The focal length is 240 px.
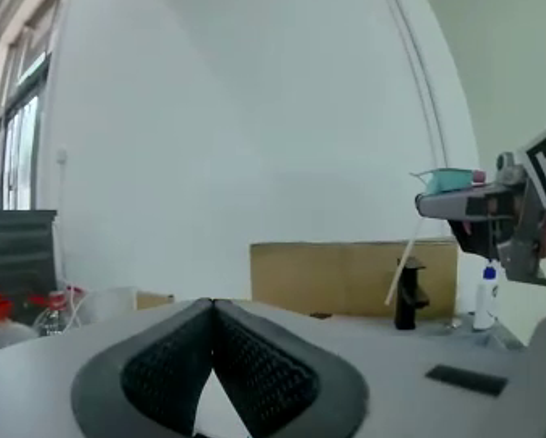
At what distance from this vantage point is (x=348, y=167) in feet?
2.49

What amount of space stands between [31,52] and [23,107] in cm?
133.0

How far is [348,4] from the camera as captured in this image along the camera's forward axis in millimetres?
696

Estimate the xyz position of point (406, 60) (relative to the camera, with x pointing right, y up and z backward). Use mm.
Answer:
(456, 482, -677)

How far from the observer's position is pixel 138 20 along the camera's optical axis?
0.95 meters

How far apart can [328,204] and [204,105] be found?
0.60 m

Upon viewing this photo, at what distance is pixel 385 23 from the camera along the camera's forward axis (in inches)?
26.59

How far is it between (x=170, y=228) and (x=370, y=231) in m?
0.74

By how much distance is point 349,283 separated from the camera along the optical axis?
74.5 cm

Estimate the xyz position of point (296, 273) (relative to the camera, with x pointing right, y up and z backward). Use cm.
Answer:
(7.6, -17.4, -79.6)

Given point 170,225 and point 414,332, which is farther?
point 170,225

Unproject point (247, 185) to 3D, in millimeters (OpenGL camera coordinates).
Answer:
(-85, 118, -851)

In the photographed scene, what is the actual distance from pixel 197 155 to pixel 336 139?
51.7cm

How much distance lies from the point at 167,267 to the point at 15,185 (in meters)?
3.16

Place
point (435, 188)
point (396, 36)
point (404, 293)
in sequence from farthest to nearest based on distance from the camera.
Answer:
point (396, 36) → point (404, 293) → point (435, 188)

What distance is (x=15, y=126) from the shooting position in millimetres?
2100

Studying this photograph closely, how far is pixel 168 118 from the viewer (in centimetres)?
93.1

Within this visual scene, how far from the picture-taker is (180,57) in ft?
2.93

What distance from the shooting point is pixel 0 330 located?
469mm

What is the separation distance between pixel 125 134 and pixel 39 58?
117.73 inches

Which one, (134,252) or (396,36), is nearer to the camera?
(396,36)

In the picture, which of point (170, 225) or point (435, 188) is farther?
point (170, 225)

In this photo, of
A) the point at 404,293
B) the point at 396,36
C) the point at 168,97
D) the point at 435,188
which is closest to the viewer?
the point at 435,188
